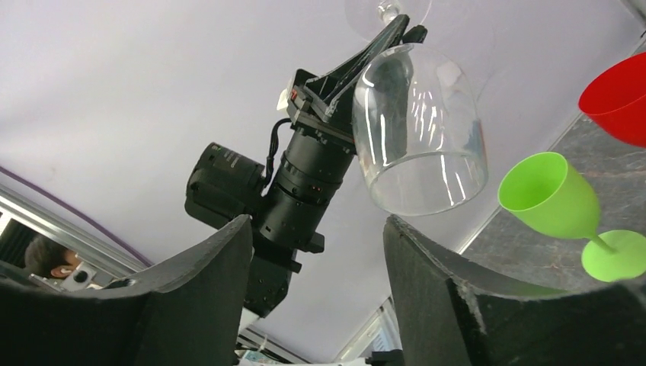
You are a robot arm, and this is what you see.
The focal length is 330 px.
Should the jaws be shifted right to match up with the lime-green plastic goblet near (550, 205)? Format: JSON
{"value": true}
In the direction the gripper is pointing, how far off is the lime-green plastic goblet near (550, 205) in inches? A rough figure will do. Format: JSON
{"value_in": 5}
